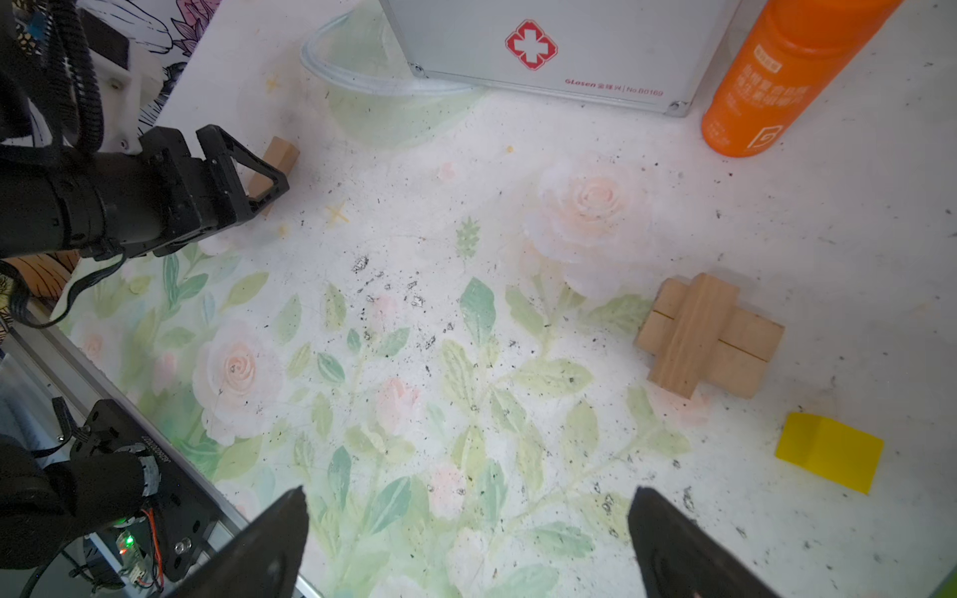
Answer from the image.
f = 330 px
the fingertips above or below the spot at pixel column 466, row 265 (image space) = Below.
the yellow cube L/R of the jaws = Right.
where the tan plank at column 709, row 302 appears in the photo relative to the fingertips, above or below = Above.
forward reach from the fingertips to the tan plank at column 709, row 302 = 13.4 cm.
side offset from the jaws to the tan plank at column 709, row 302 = 15.8 cm right.
